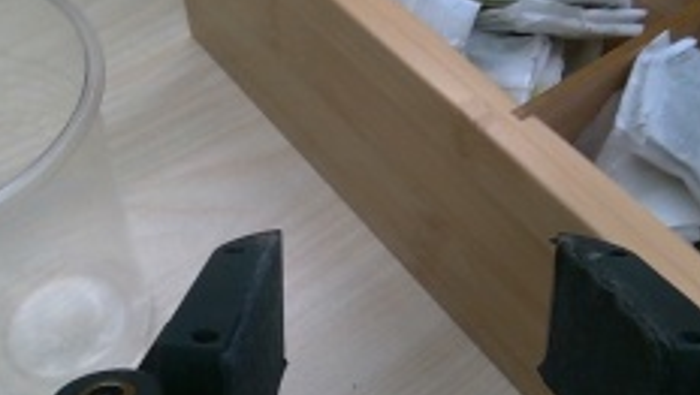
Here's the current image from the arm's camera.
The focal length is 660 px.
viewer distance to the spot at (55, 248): 12.1 cm.
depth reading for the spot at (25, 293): 12.4 cm.
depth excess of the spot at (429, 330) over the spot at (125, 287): 3.2 cm.
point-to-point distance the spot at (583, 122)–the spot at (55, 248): 12.3 cm.
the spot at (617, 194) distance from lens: 12.9 cm.
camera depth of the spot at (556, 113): 15.0 cm.
